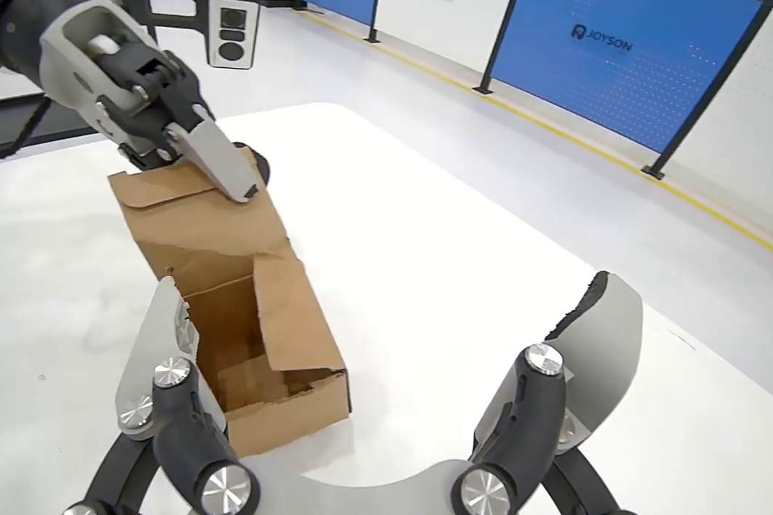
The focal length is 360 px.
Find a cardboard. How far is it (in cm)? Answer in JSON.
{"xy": [304, 396], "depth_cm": 20.0}
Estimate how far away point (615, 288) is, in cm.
8.4
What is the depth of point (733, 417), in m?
0.29
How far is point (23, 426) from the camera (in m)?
0.22
